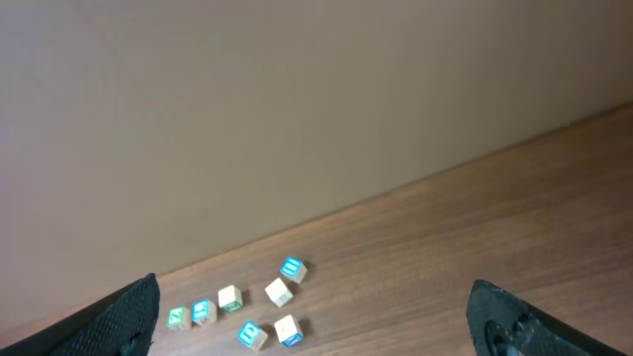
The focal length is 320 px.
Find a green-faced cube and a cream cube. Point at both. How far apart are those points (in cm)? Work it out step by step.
Green-faced cube: pixel (229, 295), depth ≈ 56.1 cm
Cream cube: pixel (280, 295), depth ≈ 52.8 cm
Gap across the image ≈ 9.3 cm
Depth gap = 56.1 - 52.8 = 3.3 cm
Total distance = √(gap across the image² + depth gap²) = √(9.3² + 3.3²) = 9.9 cm
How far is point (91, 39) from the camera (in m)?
0.364
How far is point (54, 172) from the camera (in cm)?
47.5
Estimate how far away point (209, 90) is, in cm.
43.0
